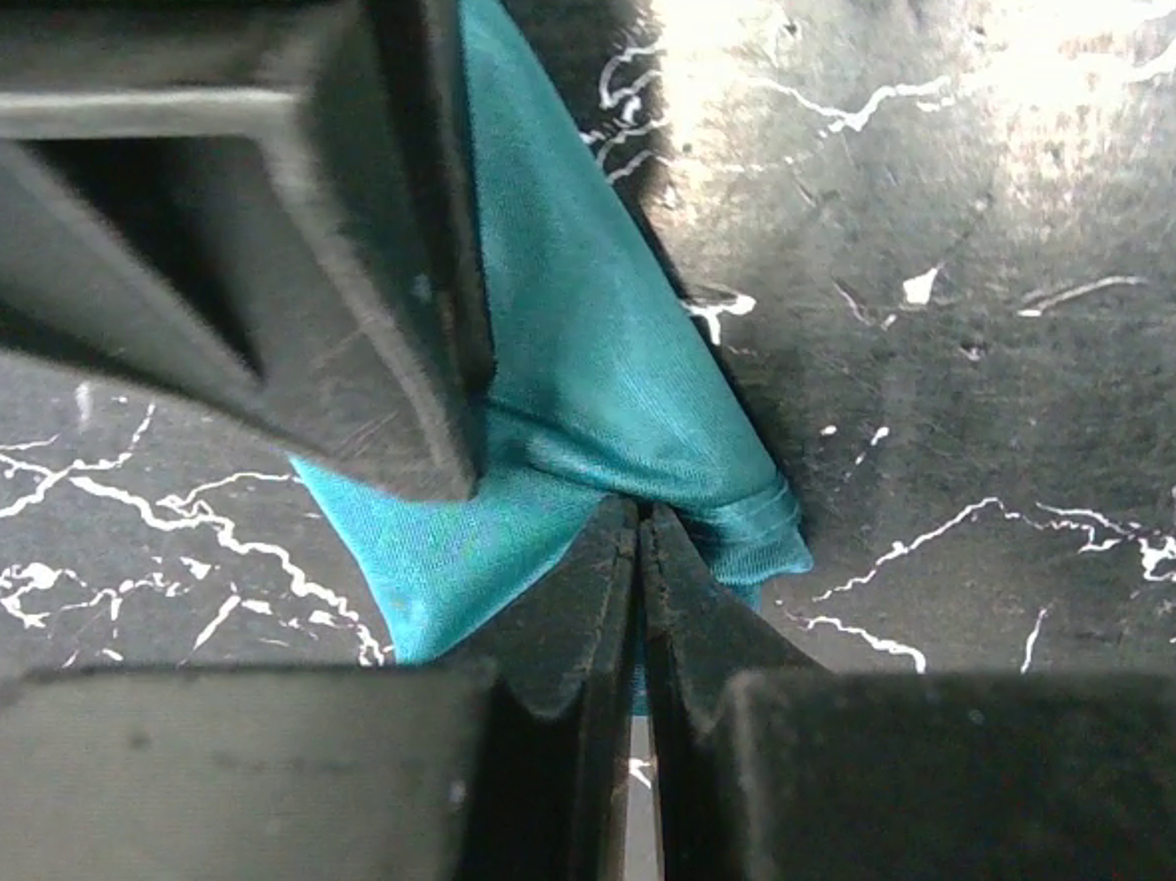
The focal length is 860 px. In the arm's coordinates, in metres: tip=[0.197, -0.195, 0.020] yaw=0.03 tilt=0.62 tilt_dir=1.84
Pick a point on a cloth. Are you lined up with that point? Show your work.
Cloth: pixel (615, 418)
Spot straight below the gripper: (646, 494)
Gap right in the picture: about -0.004 m
Gap up in the picture: about 0.017 m
Picture right, in the arm's axes = (cos(yaw), sin(yaw)) = (cos(0.03), sin(0.03)) = (1.000, 0.030)
Picture up, in the arm's axes = (-sin(yaw), cos(yaw)) = (-0.030, 1.000)
Move = gap right * picture right + gap up * picture up = -0.004 * (1.000, 0.030) + 0.017 * (-0.030, 1.000) = (-0.005, 0.017) m
Target = tip + move = (0.197, -0.195) + (-0.005, 0.017) = (0.192, -0.178) m
Distance to move = sqrt((-0.005)^2 + 0.017^2) = 0.018 m
Lined up (within 0.02 m)? 0.018 < 0.02, so yes
